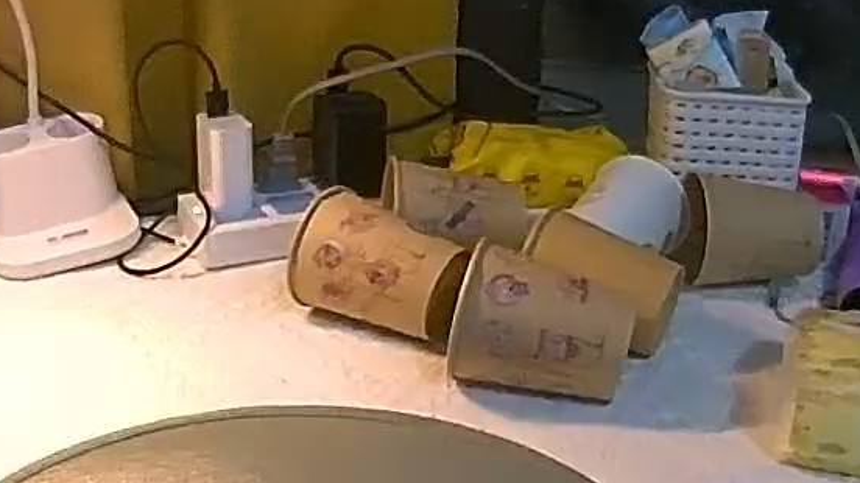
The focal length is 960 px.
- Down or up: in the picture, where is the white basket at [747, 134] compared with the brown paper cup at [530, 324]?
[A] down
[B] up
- B
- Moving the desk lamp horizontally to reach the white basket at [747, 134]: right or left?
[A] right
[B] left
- A
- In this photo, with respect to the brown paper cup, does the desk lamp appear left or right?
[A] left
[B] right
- A
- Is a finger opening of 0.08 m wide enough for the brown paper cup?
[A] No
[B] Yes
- B
